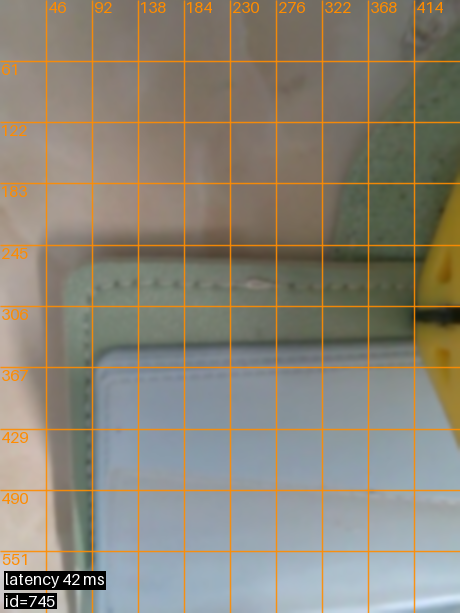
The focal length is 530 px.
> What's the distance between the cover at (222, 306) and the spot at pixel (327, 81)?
~3.6 cm
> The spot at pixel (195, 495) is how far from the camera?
~8.7 cm
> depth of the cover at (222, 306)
~8.0 cm
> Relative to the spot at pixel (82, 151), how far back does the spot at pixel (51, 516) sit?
~2.2 cm
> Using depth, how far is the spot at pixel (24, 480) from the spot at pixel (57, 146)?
~5.6 cm
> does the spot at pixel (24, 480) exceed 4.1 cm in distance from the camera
Yep
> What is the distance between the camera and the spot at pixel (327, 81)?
~7.6 cm
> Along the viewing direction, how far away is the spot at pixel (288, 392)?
~8.4 cm
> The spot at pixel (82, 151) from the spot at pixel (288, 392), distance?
~4.7 cm
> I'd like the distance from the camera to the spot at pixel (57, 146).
~7.3 cm
